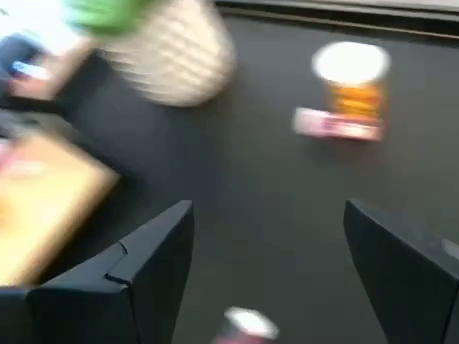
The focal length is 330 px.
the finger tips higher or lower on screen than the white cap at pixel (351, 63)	lower
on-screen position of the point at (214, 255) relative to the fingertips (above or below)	below
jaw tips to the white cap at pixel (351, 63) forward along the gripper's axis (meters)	0.206
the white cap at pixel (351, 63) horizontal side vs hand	right
